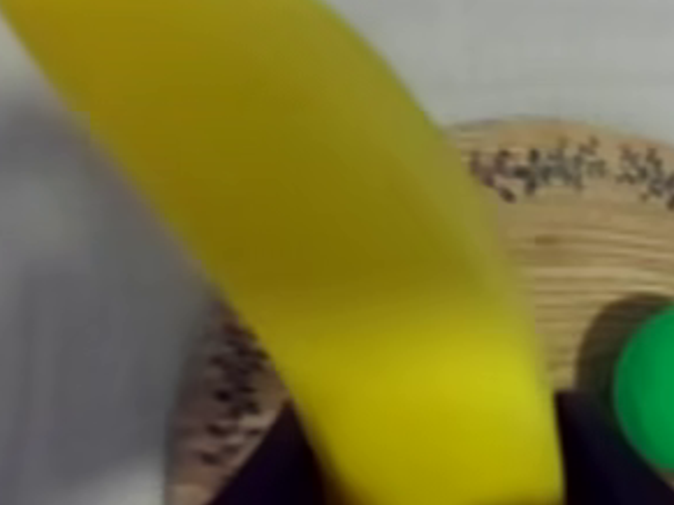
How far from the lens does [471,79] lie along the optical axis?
38.6 cm

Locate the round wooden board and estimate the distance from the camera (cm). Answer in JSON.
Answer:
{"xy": [573, 267], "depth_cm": 38.1}

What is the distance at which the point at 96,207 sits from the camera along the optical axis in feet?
1.199

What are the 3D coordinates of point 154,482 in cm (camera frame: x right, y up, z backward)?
(-7.8, -9.6, -36.2)

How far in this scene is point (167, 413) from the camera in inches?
14.34

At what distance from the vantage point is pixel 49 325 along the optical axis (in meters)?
0.361

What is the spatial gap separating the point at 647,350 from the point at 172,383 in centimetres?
19.3

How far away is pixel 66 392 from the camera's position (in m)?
0.360

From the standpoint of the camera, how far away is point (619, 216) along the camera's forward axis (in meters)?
0.381

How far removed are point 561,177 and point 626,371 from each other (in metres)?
0.089

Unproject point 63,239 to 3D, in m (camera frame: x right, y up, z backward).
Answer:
(-0.115, 0.005, -0.363)

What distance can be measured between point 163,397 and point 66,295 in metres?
0.059

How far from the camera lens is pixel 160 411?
0.364m

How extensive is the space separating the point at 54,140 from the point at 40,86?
0.024 metres

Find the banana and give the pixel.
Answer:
[318, 258]

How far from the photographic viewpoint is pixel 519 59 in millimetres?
390
